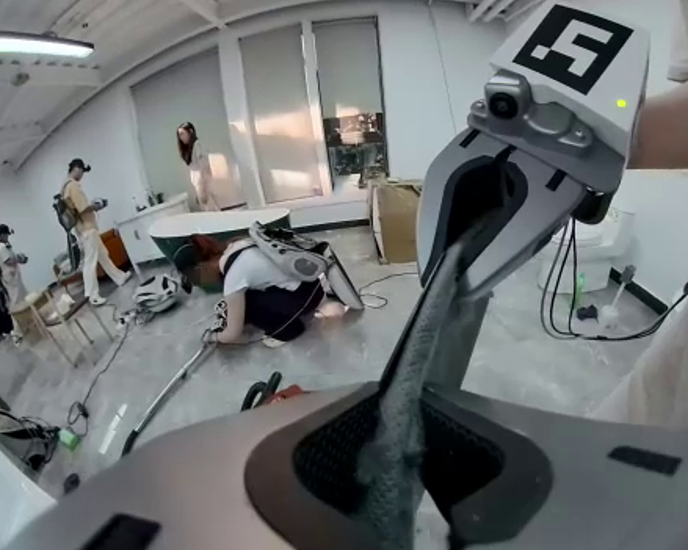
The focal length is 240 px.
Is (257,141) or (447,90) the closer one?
(447,90)

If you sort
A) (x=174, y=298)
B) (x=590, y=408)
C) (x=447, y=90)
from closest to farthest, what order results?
1. (x=590, y=408)
2. (x=174, y=298)
3. (x=447, y=90)

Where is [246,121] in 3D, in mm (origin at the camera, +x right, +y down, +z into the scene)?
(-1236, -1825, 2548)

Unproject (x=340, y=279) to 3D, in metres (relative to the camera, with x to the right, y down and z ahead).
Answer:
(-0.019, 0.026, 1.305)

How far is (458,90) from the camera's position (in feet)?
7.04

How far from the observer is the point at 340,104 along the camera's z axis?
2.53 meters

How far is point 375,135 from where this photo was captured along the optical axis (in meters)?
2.68

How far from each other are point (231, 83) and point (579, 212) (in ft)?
11.59

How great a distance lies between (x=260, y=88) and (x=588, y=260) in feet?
12.00

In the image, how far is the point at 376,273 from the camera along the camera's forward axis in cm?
189.0

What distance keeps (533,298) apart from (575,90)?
1643 mm

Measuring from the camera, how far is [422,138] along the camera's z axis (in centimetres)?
252.3

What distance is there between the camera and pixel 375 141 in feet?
8.92

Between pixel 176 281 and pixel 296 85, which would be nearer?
pixel 176 281

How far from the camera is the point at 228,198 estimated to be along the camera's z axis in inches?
118.88

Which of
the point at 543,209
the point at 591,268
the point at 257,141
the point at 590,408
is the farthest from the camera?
the point at 257,141

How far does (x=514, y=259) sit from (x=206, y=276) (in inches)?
50.28

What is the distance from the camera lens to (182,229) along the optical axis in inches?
74.43

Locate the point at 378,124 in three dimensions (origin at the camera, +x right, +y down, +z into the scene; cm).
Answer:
(36.7, -186.3, 260.9)

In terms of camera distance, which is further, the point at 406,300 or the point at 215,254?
the point at 406,300

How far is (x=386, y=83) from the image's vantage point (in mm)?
2289

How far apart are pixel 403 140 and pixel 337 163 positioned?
0.88m

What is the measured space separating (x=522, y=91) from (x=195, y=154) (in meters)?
3.62
